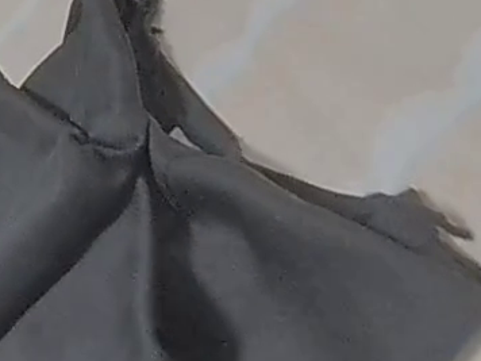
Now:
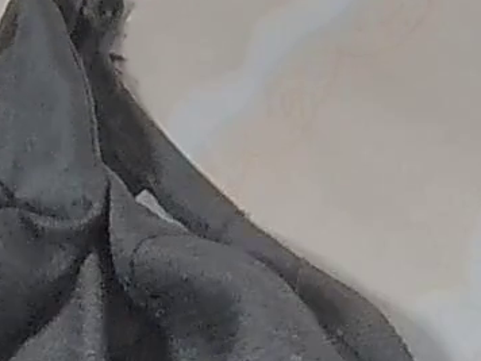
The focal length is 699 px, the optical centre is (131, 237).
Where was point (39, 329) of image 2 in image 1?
[109, 224]
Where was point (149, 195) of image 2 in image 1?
[178, 130]
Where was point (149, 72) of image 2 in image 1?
[179, 40]
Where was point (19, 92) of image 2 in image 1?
[87, 60]
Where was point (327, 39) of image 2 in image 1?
[296, 13]
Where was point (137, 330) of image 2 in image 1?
[171, 221]
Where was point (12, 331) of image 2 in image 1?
[95, 224]
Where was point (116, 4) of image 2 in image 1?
out of view
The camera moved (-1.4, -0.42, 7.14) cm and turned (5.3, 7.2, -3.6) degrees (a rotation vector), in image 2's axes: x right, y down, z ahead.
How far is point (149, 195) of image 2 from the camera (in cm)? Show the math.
Same point in image 1: (178, 130)
Lens distortion: small
Without the rotation = (178, 130) rotated by (-5.3, -7.2, 3.6) degrees = (95, 196)
Parallax in x = 95 - 149 = -54 px
Pixels from centre = 95 - 131 = -36 px
Depth = (focal length * move right - pixels from centre * move ahead) / parallax = (699 * (-1.4) - (-36) * 7.14) / (-54) = (-978.6 - (-257.04)) / (-54) = -721.56 / (-54) = 13.4 cm
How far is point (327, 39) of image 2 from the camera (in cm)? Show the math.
Same point in image 1: (296, 13)
Lens distortion: too large to triangulate
Depth ~ 14.2 cm
